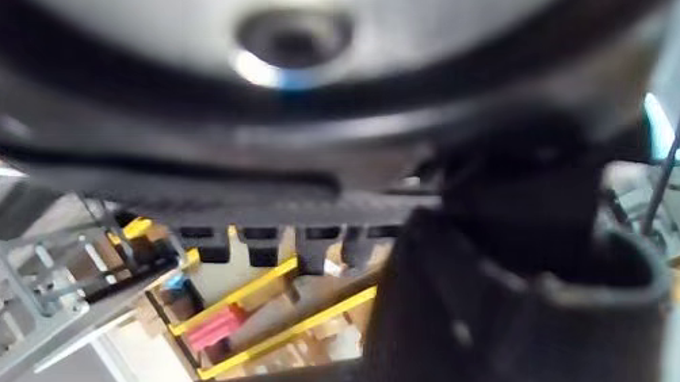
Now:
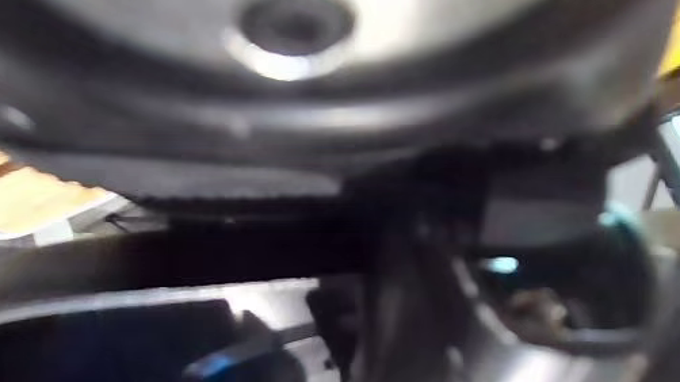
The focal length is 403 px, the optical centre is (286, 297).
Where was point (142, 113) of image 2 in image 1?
moved
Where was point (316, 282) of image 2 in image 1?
moved
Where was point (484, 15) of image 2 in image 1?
moved
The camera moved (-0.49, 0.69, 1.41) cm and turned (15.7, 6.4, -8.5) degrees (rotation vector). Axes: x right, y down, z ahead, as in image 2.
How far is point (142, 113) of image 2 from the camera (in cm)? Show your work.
Match in image 1: it moved, so can't triangulate
Depth by eye ≈ 5.2 cm
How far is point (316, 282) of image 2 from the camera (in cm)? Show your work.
Match in image 1: it moved, so can't triangulate
Depth by eye ≈ 8.1 cm
